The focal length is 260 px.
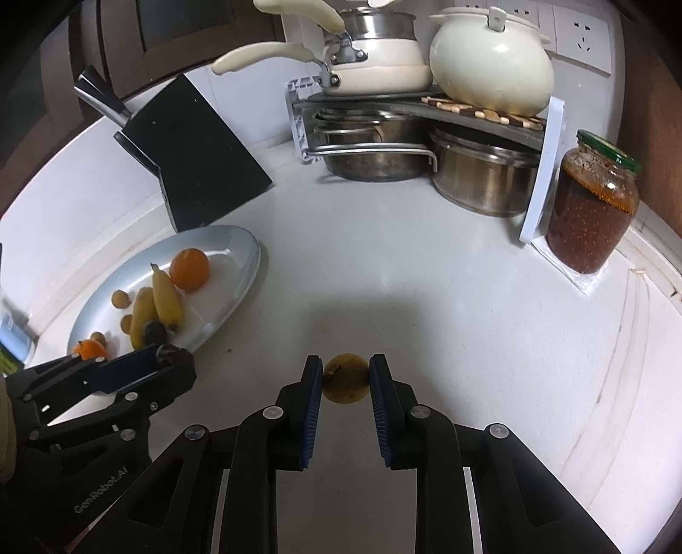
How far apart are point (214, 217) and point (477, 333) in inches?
14.69

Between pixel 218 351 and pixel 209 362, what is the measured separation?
0.041 feet

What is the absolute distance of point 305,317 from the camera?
0.722 ft

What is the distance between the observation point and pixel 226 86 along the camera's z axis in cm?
31.2

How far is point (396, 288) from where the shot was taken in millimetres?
229

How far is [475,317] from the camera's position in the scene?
0.198 meters

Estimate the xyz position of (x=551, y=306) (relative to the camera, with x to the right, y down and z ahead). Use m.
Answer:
(0.195, 0.013, 0.192)

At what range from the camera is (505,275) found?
0.224 meters

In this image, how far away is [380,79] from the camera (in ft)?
0.835

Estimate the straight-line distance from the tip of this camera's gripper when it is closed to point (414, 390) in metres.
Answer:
0.067

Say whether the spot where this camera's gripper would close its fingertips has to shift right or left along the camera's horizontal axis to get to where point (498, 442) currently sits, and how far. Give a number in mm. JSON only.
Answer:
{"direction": "right", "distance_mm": 45}

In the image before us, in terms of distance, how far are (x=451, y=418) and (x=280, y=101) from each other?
53.6cm

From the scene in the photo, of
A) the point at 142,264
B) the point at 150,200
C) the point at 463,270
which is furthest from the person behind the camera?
the point at 150,200

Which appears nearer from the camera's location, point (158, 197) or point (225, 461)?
point (225, 461)

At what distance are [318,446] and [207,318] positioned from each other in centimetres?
15.4

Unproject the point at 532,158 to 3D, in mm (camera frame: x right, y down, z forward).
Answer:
(209, -150, 210)

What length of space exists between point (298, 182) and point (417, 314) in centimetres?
31.0

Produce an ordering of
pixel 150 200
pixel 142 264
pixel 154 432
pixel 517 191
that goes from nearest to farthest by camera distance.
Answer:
pixel 154 432, pixel 517 191, pixel 142 264, pixel 150 200

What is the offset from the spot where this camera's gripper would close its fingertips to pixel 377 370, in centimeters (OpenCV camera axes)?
(1.3, -0.4, -2.4)

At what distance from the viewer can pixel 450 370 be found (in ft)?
0.566

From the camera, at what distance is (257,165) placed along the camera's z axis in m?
0.353

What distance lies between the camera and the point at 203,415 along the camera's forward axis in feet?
0.544

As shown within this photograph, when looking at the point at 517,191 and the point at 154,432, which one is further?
the point at 517,191

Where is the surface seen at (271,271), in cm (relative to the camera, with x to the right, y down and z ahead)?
(-7.6, -2.2, 26.3)

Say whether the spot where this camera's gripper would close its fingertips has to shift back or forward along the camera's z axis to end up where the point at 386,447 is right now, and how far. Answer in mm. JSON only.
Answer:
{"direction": "back", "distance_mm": 57}

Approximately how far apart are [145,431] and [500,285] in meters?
0.279
